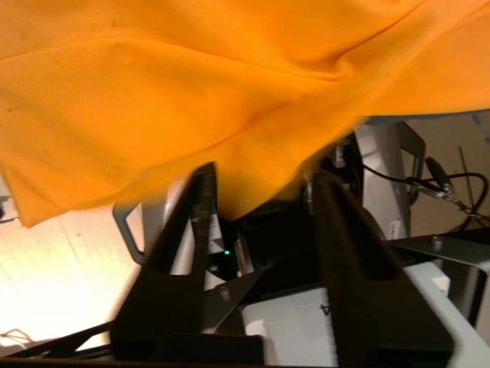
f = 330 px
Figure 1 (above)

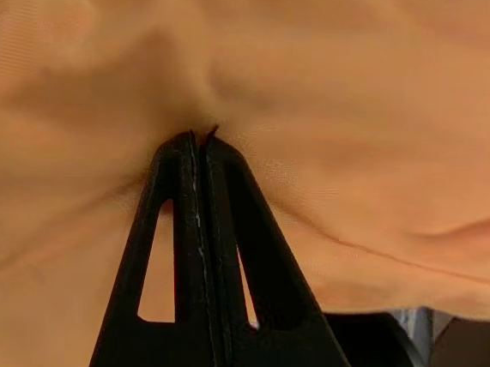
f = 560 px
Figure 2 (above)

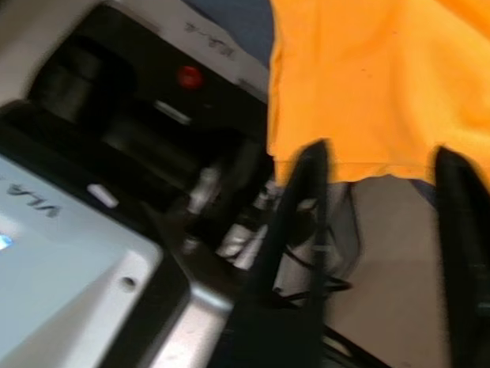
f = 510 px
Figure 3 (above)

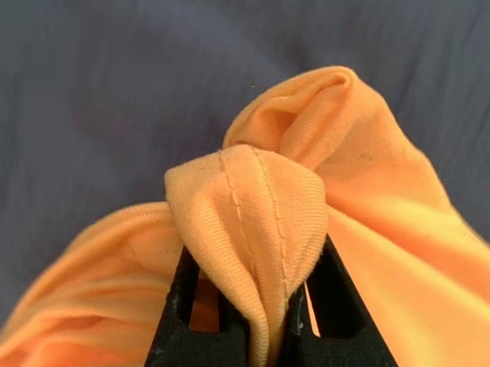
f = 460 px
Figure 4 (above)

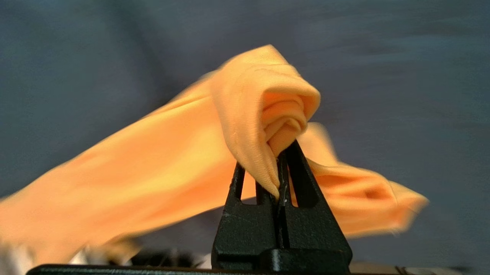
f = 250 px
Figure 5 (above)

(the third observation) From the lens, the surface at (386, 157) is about 22.6 cm away.
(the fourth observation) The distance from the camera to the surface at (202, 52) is 16.5 cm.
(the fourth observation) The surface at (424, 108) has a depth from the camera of 18.8 cm.
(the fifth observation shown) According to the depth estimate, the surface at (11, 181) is 33.9 cm from the camera.
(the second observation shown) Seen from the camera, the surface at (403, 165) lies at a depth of 15.4 cm.
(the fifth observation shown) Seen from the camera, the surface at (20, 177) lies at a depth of 33.4 cm.
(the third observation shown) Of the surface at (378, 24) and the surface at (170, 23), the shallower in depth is the surface at (378, 24).
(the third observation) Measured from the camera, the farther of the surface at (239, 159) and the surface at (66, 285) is the surface at (239, 159).
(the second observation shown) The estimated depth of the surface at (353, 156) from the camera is 14.7 cm.
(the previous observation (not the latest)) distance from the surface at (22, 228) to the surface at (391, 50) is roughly 15.2 cm
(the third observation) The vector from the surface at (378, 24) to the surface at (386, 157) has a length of 5.9 cm.
